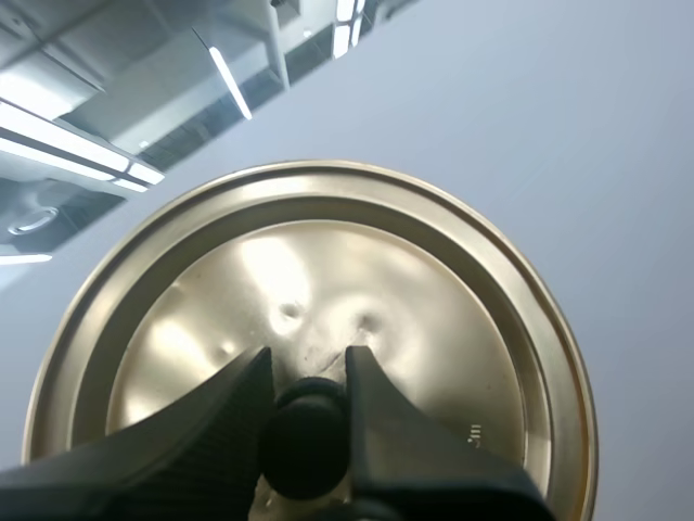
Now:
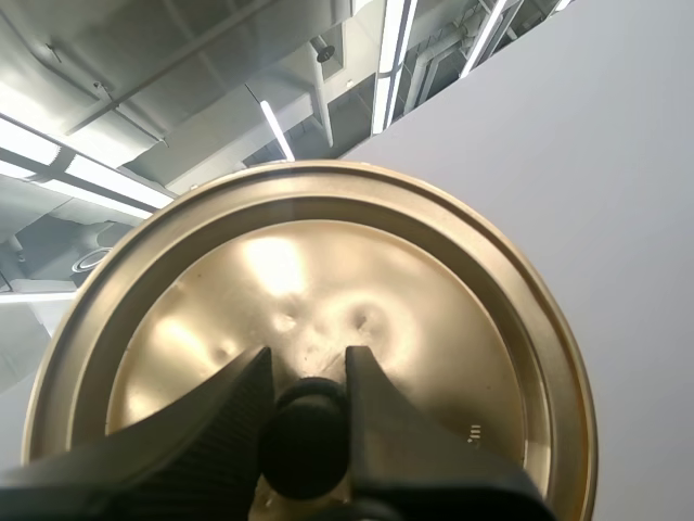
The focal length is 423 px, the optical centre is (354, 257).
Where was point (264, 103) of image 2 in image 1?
[213, 50]
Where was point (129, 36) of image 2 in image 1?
out of view
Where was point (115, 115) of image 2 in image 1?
[44, 58]
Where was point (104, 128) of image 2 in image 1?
[33, 73]
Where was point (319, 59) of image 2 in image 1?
[273, 3]
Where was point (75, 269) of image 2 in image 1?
[13, 231]
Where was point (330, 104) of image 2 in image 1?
[287, 55]
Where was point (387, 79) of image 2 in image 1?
[346, 28]
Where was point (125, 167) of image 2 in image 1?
[62, 119]
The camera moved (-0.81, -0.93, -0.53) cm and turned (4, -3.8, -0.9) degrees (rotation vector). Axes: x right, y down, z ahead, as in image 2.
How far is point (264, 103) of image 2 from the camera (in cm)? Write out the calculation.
Match in image 1: (213, 50)
Lens distortion: small
Corrected for the turn = (213, 50) rotated by (-4, 3.8, 0.9) degrees = (250, 87)
Disparity in y = 87 − 103 = -16 px
Pixels from centre = 87 − 257 = -170 px
Depth = (focal length × move down − pixels from centre × move ahead) ÷ disparity = (423 × (-0.93) − (-170) × (-0.53)) ÷ (-16) = (-393.39 − 90.1) ÷ (-16) = -483.49 ÷ (-16) = 30.2 cm
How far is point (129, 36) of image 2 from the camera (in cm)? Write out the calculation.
Match in image 1: out of view, so can't triangulate
Estimated depth ≈ 22.9 cm
